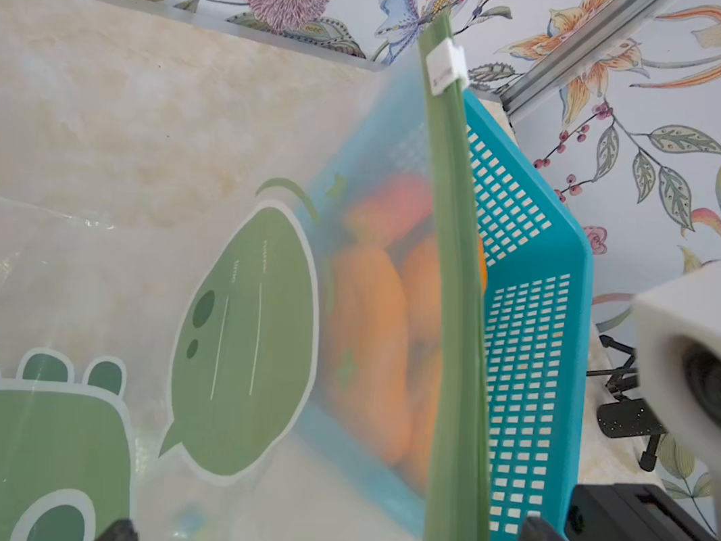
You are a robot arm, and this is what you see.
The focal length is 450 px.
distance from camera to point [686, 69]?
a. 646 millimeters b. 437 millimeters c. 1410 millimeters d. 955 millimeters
a
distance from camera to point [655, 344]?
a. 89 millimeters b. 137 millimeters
a
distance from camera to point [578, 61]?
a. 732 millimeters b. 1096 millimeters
a
